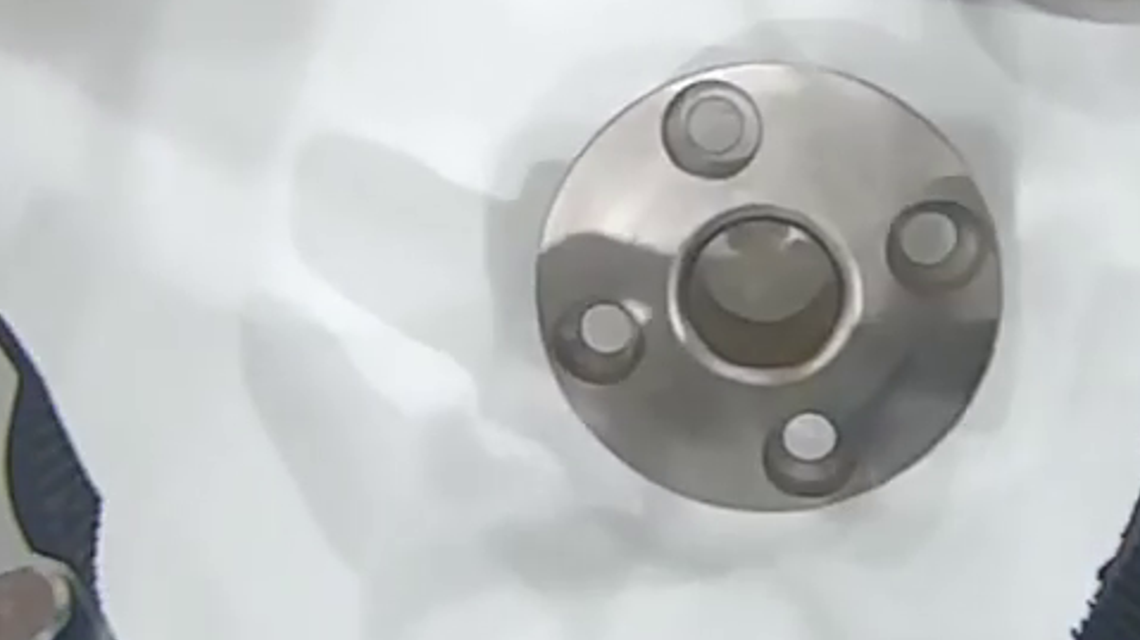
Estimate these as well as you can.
If the photo were mistakenly rotated 180 degrees and then flipped top-to-bottom, which side of centre would the round metal disc be on, right or left?
[A] left [B] right
Answer: A
Which way should a virtual pan shift the view, right or left, so that the round metal disc drifts toward the centre?
[A] right [B] left
Answer: A
